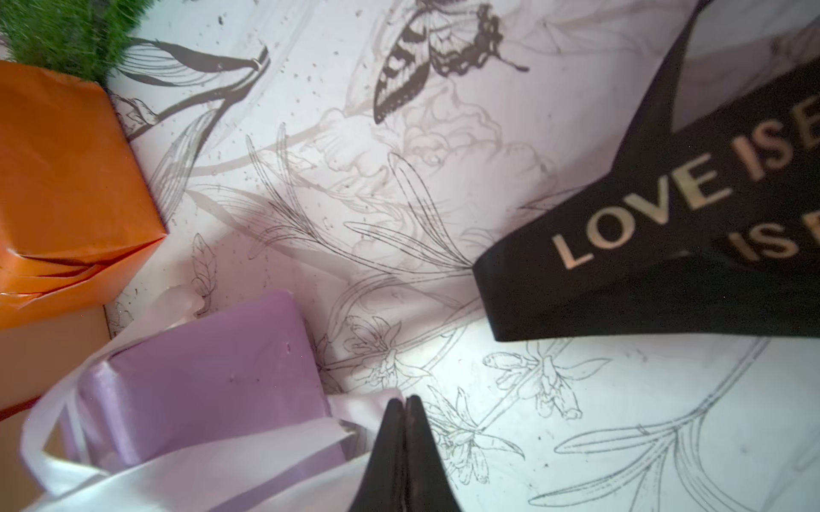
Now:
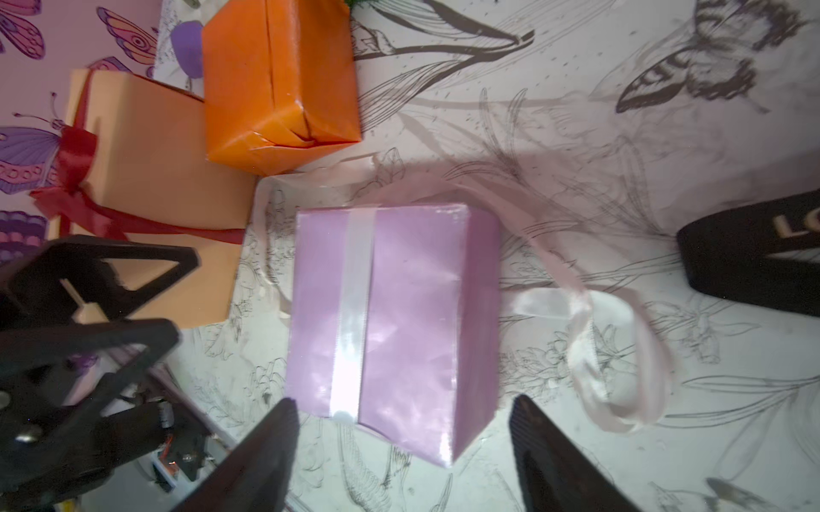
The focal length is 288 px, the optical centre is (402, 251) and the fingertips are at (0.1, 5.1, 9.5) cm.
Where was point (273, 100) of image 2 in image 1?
out of view
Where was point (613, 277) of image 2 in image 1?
[443, 333]
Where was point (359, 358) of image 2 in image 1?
out of view
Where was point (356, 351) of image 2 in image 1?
out of view
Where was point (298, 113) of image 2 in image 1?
[23, 261]
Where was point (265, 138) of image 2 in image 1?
[21, 293]
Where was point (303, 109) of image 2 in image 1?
[22, 255]
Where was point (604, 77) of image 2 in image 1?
[350, 81]
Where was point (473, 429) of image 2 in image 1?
out of view
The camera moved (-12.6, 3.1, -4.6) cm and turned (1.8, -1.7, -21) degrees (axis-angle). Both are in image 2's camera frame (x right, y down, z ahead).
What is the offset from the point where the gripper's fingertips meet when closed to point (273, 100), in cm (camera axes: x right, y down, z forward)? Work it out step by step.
Same point in image 1: out of view, so can't triangulate
Depth ≈ 22.9 cm
Right of the camera ≈ -10.3 cm
Down from the camera ≈ -11.2 cm
Offset = (right, down, depth) − fingertips = (-10.3, -11.2, 22.9) − (0.1, 5.1, 9.5) = (-10.4, -16.3, 13.4) cm
Between the fingers? no
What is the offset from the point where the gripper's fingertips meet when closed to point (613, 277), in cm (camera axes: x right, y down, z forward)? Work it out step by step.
Same point in image 1: (443, 333)
Lens distortion: small
Without the rotation = (443, 333) rotated by (-1.8, 1.7, 21) degrees = (418, 354)
Shift in x = 418 − 613 = -195 px
Pixels from centre = 418 − 402 = 16 px
Depth = (focal length × move right − pixels from centre × move ahead) / shift = (288 × (-12.6) − 16 × (-4.6)) / (-195) = (-3628.8 − (-73.6)) / (-195) = -3555.2 / (-195) = 18.2 cm
Right of the camera = (x − centre x) × depth / focal length = (613 − 402) × 18.2 / 288 = 13.3 cm
Down from the camera = (y − centre y) × depth / focal length = (277 − 251) × 18.2 / 288 = 1.6 cm
Offset = (right, down, depth) − fingertips = (13.3, 1.6, 18.2) − (0.1, 5.1, 9.5) = (13.2, -3.5, 8.7) cm
Between the fingers? no
